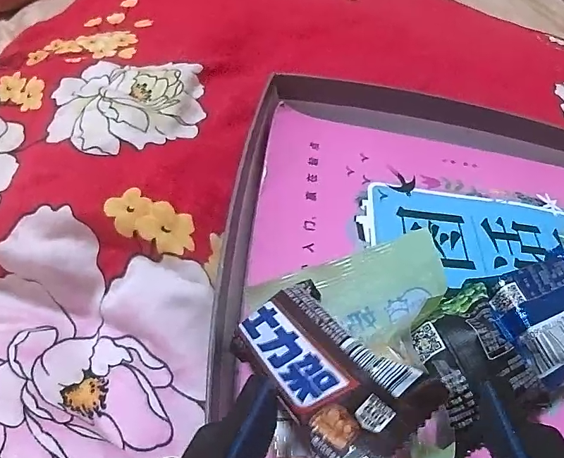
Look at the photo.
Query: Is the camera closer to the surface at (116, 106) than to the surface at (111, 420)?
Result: No
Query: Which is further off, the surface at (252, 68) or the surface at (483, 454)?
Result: The surface at (252, 68), I'd say.
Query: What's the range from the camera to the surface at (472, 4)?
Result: It's about 0.557 m away.
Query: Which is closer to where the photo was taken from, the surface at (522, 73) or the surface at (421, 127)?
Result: the surface at (421, 127)
